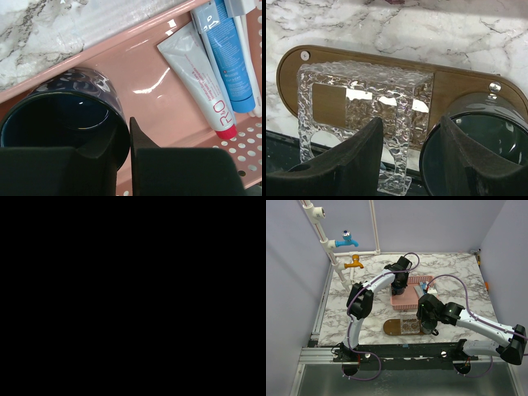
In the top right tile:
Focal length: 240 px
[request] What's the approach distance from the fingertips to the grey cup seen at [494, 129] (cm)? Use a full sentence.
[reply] Along where the gripper points, the separation between its tips and the grey cup seen at [494, 129] is 4.2 centimeters.
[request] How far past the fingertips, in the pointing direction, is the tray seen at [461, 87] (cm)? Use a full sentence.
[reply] Looking down the gripper's axis, the fingertips are behind the tray seen at [461, 87] by 8.0 centimeters.
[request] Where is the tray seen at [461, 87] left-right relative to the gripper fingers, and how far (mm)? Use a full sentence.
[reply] Relative to the jaws, the side-to-side position of the tray seen at [461, 87] is 48 millimeters right.
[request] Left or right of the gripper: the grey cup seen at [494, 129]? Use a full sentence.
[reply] The lateral correction needed for the grey cup seen at [494, 129] is to the right.
